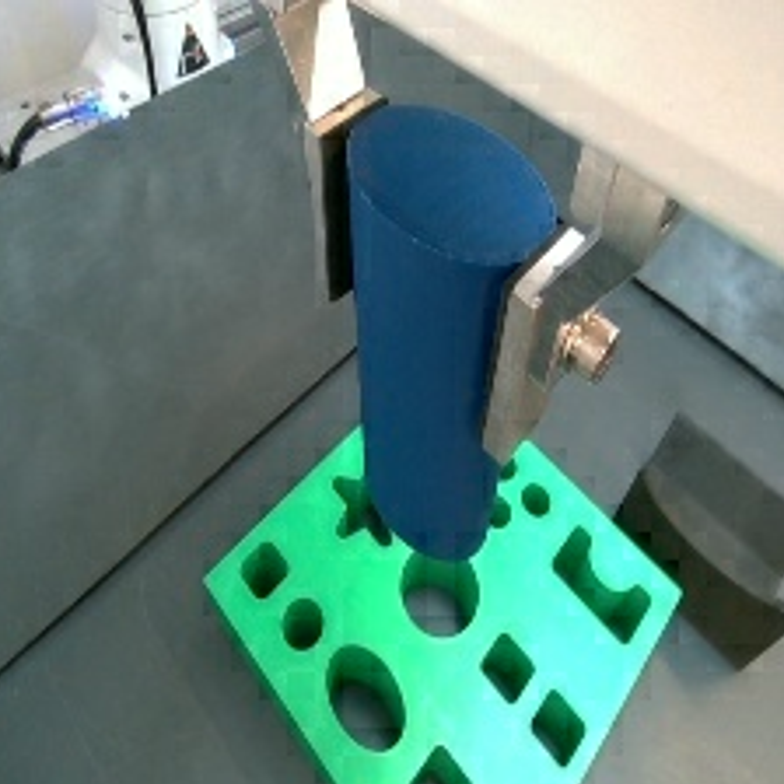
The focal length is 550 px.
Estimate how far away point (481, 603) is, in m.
0.365
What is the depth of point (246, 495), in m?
0.452
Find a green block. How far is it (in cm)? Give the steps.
Pixel: (498, 719)
Endpoints: (326, 770), (591, 505)
Span in the image = √((591 − 326)² + (770 − 505)²) = 375 px
Physical span ≈ 23.1 cm
Distance from the camera = focal length × physical span / span in the image = 550 × 23.1 / 375 = 33.9 cm
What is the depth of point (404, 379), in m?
0.150
